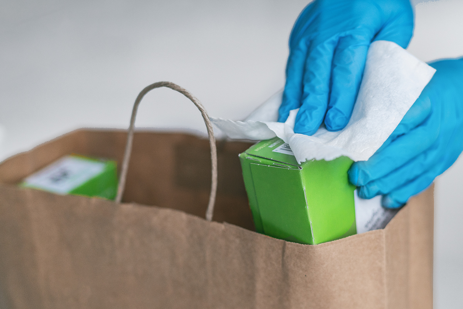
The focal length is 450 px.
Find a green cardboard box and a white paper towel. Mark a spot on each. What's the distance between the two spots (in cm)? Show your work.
Green cardboard box: at (298, 194), depth ≈ 37.2 cm
White paper towel: at (366, 118), depth ≈ 37.9 cm
Gap in the image plane ≈ 8.7 cm
Depth gap = 37.9 - 37.2 = 0.7 cm
Distance = sqrt(gap in the image plane^2 + depth gap^2) = sqrt(8.7^2 + 0.7^2) = 8.7 cm
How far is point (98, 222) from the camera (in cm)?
47.3
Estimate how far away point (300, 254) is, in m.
0.375
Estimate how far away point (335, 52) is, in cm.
46.4
